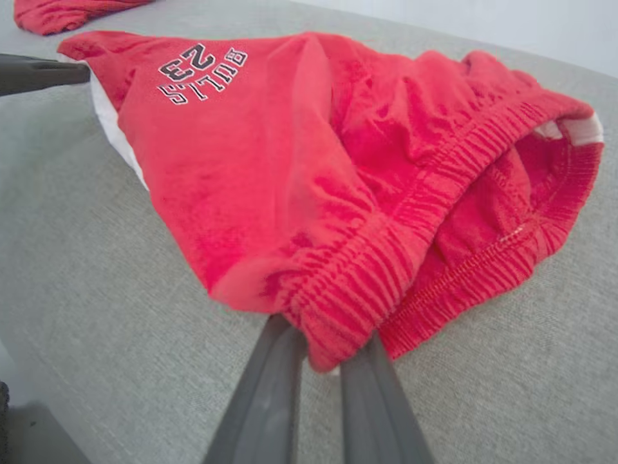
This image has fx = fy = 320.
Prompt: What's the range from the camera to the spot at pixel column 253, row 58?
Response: Around 216 millimetres

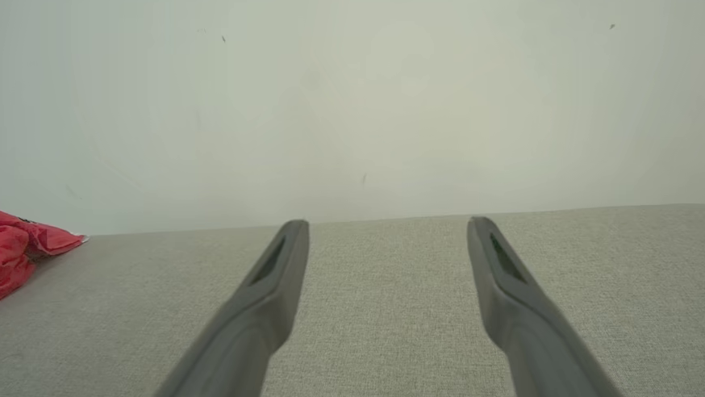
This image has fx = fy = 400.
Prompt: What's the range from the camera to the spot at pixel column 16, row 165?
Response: Around 837 millimetres

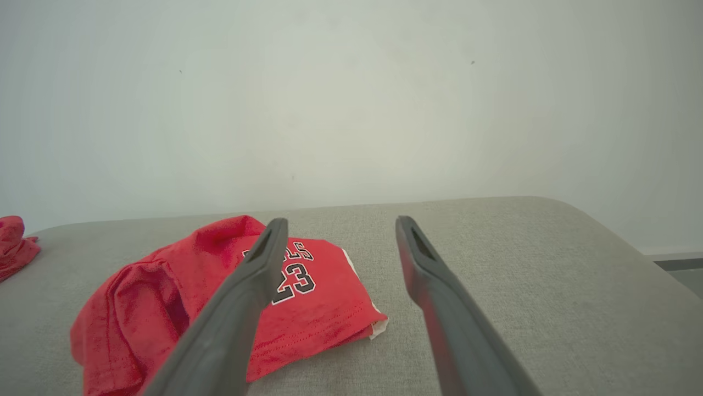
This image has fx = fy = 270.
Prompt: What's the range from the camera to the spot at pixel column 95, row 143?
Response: Around 612 millimetres

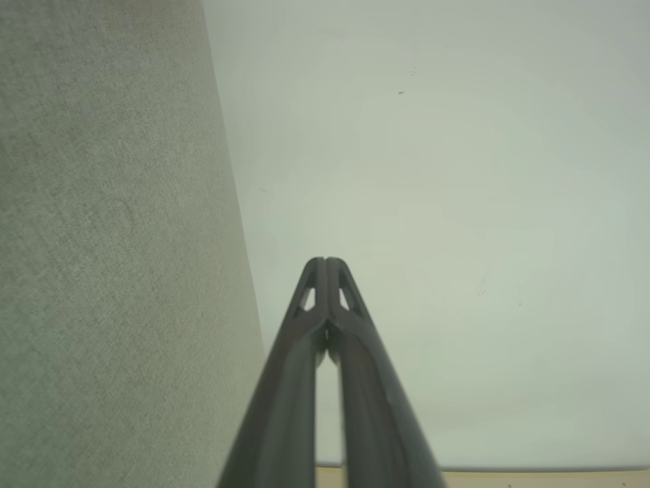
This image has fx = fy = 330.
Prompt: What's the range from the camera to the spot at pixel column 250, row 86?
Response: Around 465 millimetres

